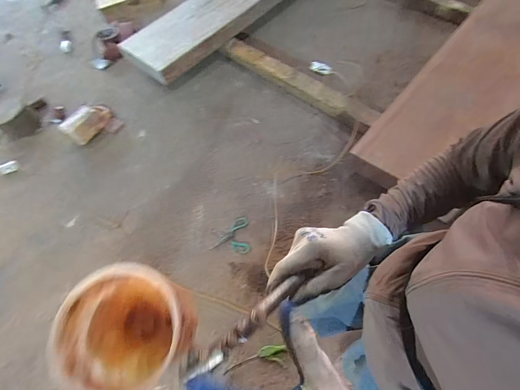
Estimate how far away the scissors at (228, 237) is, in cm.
153.4
